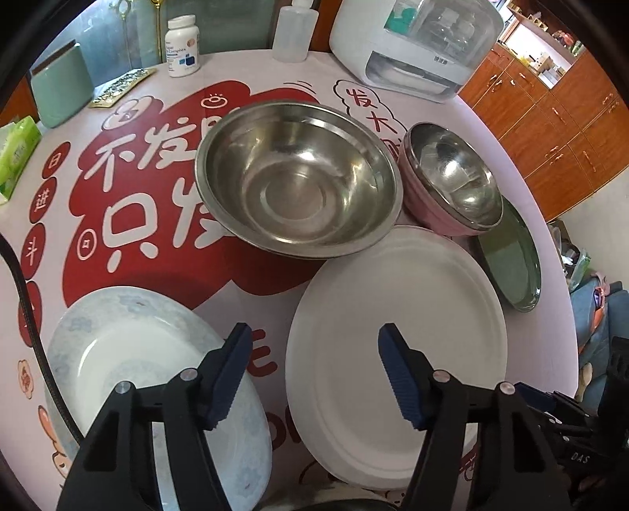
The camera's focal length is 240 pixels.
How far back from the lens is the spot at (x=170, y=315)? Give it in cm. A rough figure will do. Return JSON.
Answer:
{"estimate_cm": 13}
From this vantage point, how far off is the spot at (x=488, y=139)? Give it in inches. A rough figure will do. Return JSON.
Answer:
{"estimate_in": 15}
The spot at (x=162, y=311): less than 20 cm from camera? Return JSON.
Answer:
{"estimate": true}
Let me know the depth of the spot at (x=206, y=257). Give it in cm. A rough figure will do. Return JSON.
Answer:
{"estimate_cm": 17}
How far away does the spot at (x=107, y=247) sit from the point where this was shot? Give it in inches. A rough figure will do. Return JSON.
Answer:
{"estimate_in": 6}
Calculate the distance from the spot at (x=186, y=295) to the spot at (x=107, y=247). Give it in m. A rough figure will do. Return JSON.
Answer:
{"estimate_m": 0.09}
